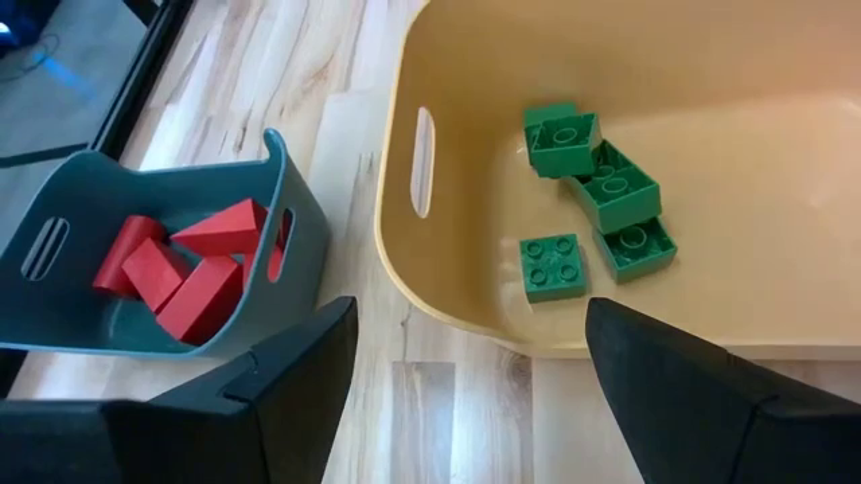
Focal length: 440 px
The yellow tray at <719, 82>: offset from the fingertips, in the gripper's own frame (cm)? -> 16.0 cm to the right; 5.9 cm up; 18.1 cm forward.
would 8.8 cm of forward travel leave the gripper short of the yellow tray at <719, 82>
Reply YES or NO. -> YES.
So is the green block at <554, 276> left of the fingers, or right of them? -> Right.
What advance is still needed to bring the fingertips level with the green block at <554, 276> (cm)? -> 12.5 cm.
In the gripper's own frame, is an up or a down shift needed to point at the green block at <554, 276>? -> Down.
